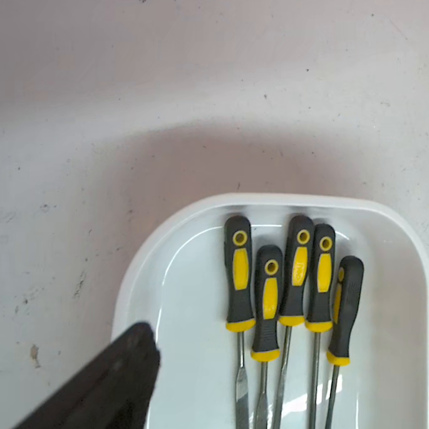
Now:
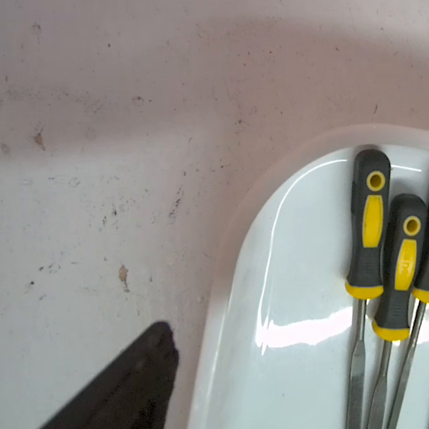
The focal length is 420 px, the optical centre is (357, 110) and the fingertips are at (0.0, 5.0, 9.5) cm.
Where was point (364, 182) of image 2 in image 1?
[231, 240]
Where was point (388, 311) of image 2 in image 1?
[261, 338]
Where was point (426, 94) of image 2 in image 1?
[275, 169]
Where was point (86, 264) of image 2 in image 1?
out of view
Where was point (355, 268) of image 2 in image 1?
[231, 309]
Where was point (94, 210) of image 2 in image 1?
[7, 302]
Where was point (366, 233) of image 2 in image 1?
[237, 279]
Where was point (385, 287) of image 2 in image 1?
[256, 319]
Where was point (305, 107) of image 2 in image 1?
[183, 192]
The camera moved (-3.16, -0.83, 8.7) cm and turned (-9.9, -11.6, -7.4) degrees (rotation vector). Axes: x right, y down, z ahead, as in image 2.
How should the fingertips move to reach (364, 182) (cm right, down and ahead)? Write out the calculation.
Match in image 1: (231, 240)
Lens distortion: small
Without the rotation = (231, 240) rotated by (9.9, 11.6, 7.4) degrees = (312, 150)
Shift in x = 312 − 364 = -52 px
Pixels from centre = 312 − 357 = -45 px
Depth = (focal length × move right − pixels from centre × move ahead) / shift = (420 × (-3.16) − (-45) × 8.7) / (-52) = (-1327.2 − (-391.5)) / (-52) = -935.7 / (-52) = 18.0 cm
Right of the camera ≈ 0.3 cm
Down from the camera ≈ 2.9 cm
Offset = (right, down, depth) − fingertips = (0.3, 2.9, 18.0) − (0.0, 5.0, 9.5) = (0.3, -2.1, 8.5) cm
Between the fingers? no
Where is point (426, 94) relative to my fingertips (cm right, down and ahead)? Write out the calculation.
Match in image 1: (275, 169)
Lens distortion: small
Without the rotation = (275, 169) rotated by (9.9, 11.6, 7.4) degrees = (359, 90)
Shift in x = 359 − 426 = -67 px
Pixels from centre = 359 − 357 = 2 px
Depth = (focal length × move right − pixels from centre × move ahead) / shift = (420 × (-3.16) − 2 × 8.7) / (-67) = (-1327.2 − 17.4) / (-67) = -1344.6 / (-67) = 20.1 cm
Right of the camera = (x − centre x) × depth / focal length = (426 − 357) × 20.1 / 420 = 3.3 cm
Down from the camera = (y − centre y) × depth / focal length = (94 − 110) × 20.1 / 420 = -0.8 cm
Offset = (right, down, depth) − fingertips = (3.3, -0.8, 20.1) − (0.0, 5.0, 9.5) = (3.3, -5.8, 10.6) cm
Between the fingers? no
